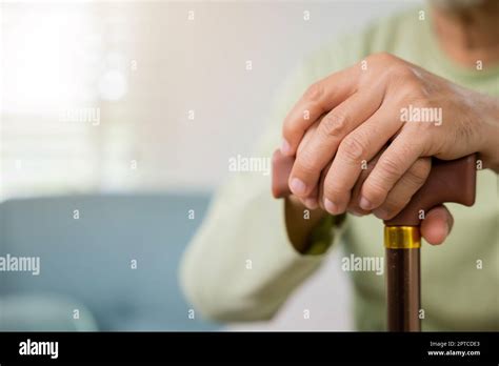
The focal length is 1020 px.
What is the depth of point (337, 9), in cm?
82.2
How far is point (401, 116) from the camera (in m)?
0.642
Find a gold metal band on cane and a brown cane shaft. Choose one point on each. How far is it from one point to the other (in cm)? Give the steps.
Gold metal band on cane: at (402, 238), depth ≈ 61.7 cm
Brown cane shaft: at (403, 289), depth ≈ 61.4 cm
Offset across the image ≈ 3.1 cm
Depth offset = 61.7 - 61.4 = 0.3 cm
Straight-line distance = sqrt(offset across the image^2 + depth offset^2) = sqrt(3.1^2 + 0.3^2) = 3.1 cm
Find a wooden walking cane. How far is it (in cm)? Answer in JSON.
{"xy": [406, 230], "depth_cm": 61.8}
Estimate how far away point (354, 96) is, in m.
0.649
